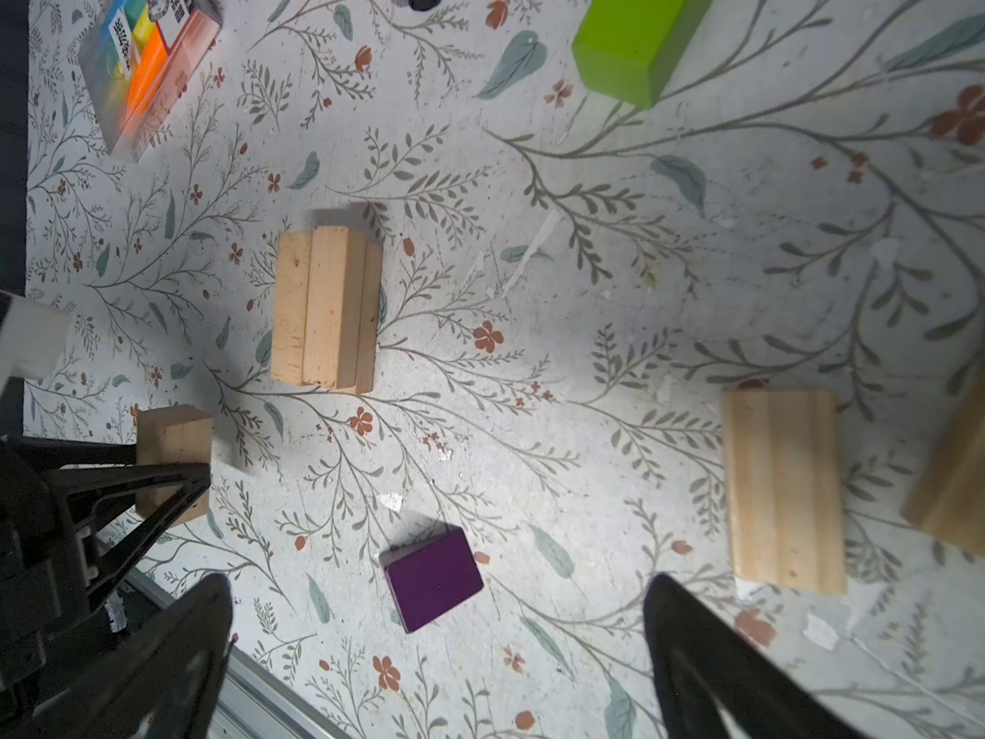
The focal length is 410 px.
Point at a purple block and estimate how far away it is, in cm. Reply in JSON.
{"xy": [433, 576], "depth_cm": 19.7}
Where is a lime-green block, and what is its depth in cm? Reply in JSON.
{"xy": [634, 37], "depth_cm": 13.7}
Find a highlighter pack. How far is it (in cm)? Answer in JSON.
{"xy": [141, 52], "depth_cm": 30.2}
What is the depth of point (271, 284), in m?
0.269
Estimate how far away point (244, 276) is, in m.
0.281
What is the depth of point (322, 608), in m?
0.256
